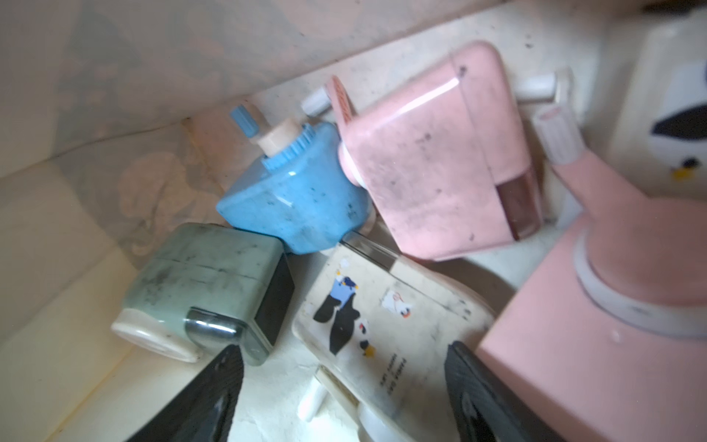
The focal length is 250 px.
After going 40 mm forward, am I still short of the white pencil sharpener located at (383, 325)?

No.

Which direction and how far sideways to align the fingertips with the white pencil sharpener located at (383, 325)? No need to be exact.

It's 17 mm right.

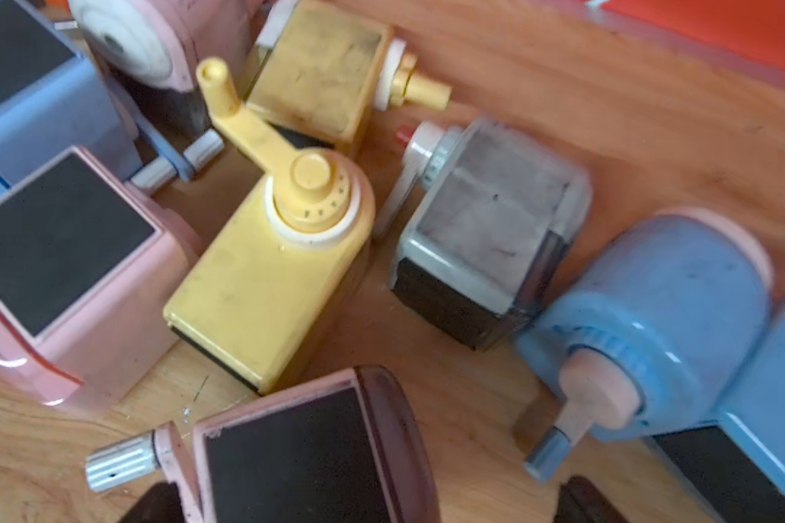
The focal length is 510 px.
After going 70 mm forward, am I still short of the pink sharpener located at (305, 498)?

No.

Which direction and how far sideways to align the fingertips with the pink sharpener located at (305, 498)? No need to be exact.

It's 19 mm left.

